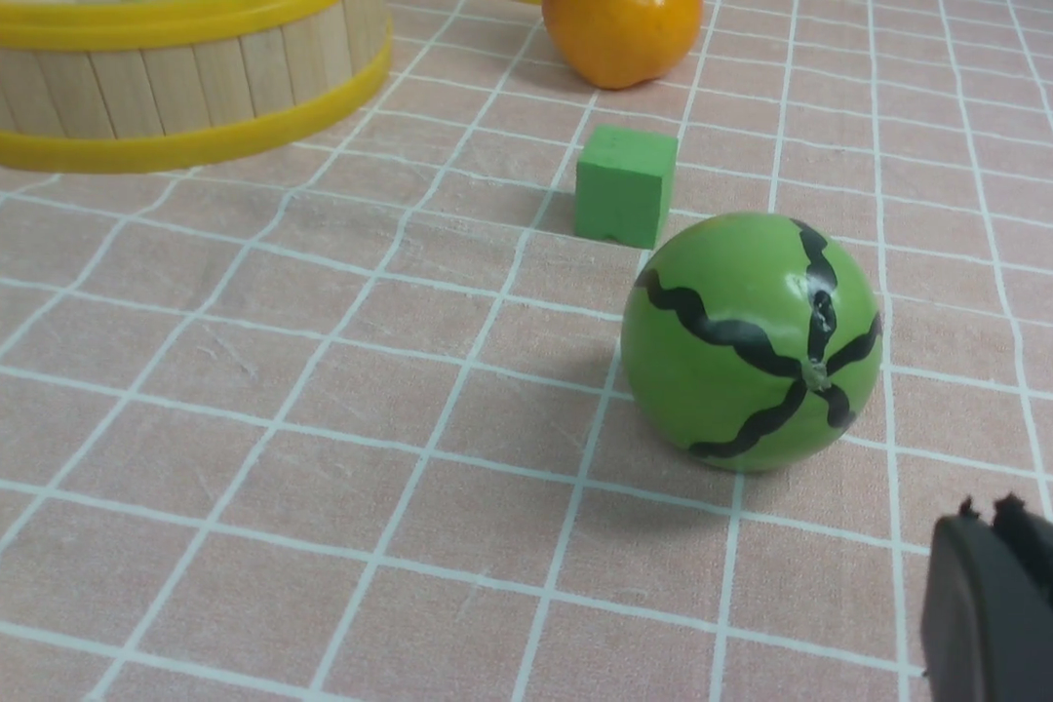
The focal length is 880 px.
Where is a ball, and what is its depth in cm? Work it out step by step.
Position in the image: (750, 315)
Endpoints: (628, 381), (875, 299)
Apparent size = √((875 - 628)² + (381 - 299)²) = 260 px
True size ≈ 7.3 cm
Depth = focal length × true size / apparent size = 880 × 7.3 / 260 = 24.7 cm
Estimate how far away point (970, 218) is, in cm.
40.1
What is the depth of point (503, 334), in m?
0.32
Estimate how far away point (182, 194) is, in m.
0.36
